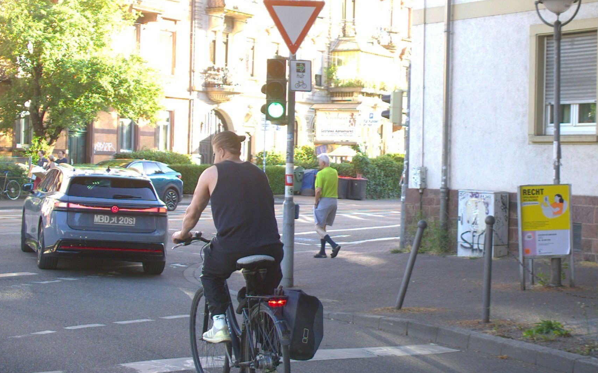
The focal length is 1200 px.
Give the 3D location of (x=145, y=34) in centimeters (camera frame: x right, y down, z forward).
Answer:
(-698, -686, 5443)

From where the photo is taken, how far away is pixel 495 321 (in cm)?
1149

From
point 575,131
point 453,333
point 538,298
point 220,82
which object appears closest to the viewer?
point 453,333

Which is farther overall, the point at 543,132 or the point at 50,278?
the point at 543,132

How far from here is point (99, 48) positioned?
44265 millimetres

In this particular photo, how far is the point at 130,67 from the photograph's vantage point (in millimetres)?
42681

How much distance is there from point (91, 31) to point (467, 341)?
113ft

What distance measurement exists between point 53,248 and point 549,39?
8.01 m

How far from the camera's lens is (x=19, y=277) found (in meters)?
16.1

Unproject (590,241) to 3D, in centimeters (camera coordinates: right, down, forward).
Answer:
(432, 80, 1775)

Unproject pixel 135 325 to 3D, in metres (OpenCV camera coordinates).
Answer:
(-1.59, 1.34, 11.65)

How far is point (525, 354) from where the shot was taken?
1023 cm

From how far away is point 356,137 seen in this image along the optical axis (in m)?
59.8

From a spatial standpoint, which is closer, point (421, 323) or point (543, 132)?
point (421, 323)

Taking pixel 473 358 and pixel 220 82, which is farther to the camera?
pixel 220 82

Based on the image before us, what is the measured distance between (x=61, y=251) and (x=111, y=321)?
4815 mm

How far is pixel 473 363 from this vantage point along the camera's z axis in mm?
10138

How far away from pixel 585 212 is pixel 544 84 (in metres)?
2.13

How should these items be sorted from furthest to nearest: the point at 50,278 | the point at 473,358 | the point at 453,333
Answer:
the point at 50,278, the point at 453,333, the point at 473,358

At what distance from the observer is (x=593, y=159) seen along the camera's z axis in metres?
17.5

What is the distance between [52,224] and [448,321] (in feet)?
24.9

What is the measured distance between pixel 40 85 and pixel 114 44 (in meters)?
3.13

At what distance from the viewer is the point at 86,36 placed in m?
43.3
